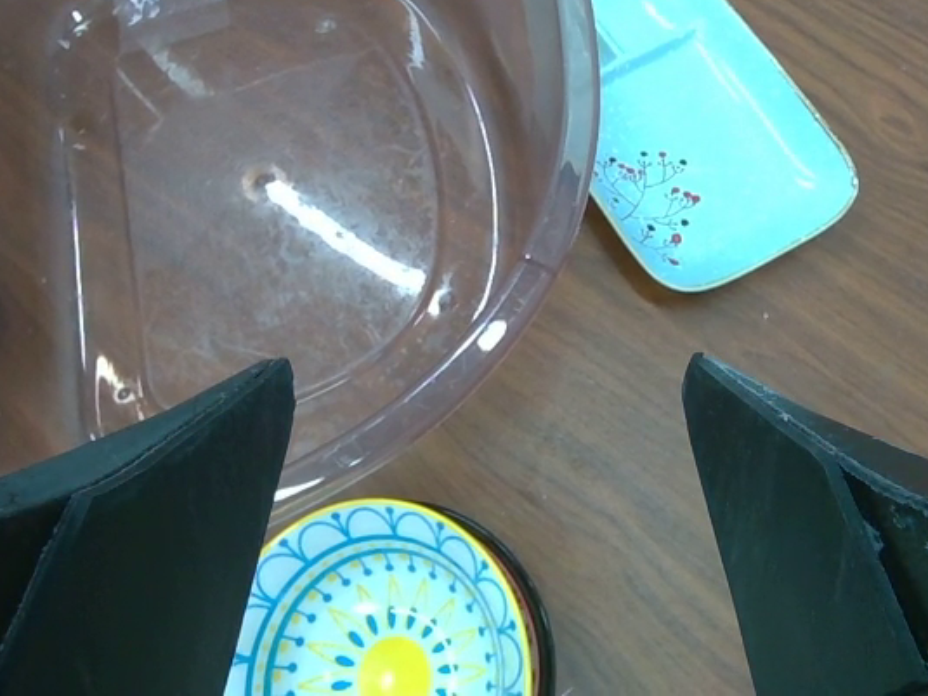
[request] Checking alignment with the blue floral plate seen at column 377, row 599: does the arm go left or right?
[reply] left
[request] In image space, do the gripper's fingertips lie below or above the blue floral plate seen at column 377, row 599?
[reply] above
